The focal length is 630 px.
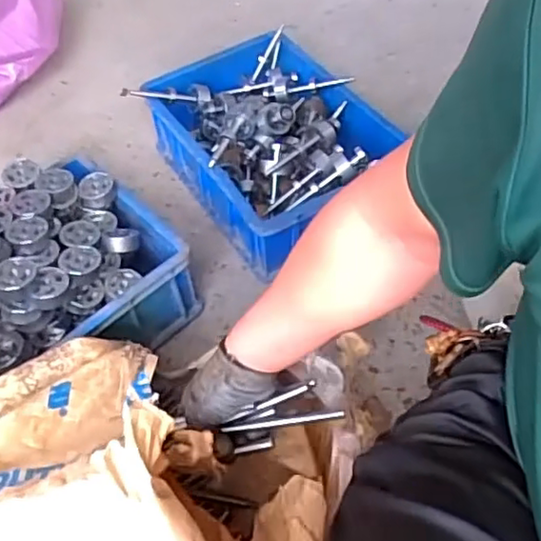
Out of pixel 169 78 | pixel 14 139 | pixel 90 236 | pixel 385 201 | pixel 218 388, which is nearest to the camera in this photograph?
pixel 385 201

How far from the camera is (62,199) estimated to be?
0.879m

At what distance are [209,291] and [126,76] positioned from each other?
611 mm

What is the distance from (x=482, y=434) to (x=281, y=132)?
0.665 meters

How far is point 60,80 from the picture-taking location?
1.312 m

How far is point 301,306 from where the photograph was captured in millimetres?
563

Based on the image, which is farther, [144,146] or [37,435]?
[144,146]

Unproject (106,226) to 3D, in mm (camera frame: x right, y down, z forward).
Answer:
(-235, -66, 892)

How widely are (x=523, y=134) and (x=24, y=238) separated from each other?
68.2 cm

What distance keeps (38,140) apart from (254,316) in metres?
0.838

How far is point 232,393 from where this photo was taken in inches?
25.14

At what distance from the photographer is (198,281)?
0.986m

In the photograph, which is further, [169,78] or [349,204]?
[169,78]

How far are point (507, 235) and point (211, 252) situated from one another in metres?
0.786

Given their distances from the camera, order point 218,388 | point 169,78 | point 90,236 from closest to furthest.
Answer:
point 218,388, point 90,236, point 169,78

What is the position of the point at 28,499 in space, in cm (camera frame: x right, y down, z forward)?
(-19.3, 18.0, 52.0)

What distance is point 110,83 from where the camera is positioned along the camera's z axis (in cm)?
129.4

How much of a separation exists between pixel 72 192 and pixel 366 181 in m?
0.553

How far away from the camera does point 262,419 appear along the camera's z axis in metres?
0.681

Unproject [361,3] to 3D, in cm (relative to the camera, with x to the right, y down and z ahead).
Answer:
(22.1, -64.9, 145.7)

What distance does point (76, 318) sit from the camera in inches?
33.67

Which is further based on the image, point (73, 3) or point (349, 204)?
point (73, 3)

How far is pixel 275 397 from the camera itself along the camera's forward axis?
2.220 ft
